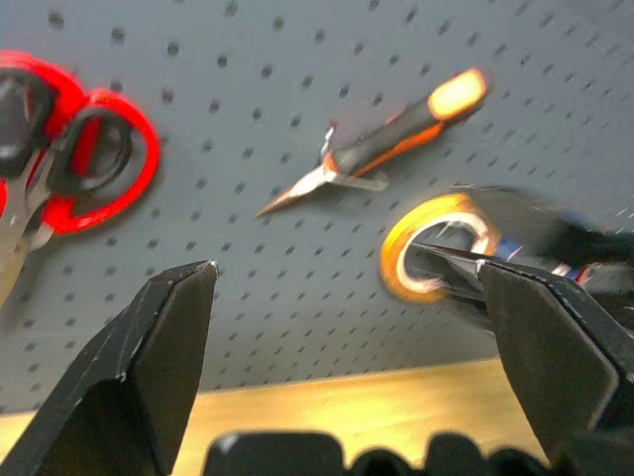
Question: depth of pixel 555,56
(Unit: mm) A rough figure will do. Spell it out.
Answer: Two hundred sixty-four millimetres.

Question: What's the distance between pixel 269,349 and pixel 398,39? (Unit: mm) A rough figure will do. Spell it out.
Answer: Two hundred fifty-eight millimetres.

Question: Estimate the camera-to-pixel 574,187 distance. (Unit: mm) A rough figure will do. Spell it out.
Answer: Three hundred fifty millimetres.

